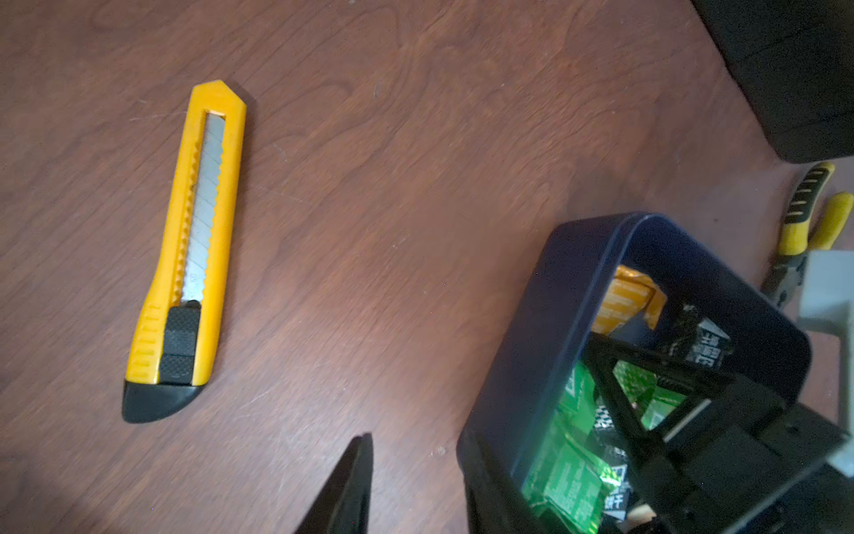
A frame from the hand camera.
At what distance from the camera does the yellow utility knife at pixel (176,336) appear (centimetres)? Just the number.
14.2
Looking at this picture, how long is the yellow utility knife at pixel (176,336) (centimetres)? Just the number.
15.4
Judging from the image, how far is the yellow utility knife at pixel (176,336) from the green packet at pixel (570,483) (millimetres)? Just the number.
225
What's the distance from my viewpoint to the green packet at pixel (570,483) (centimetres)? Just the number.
17.5
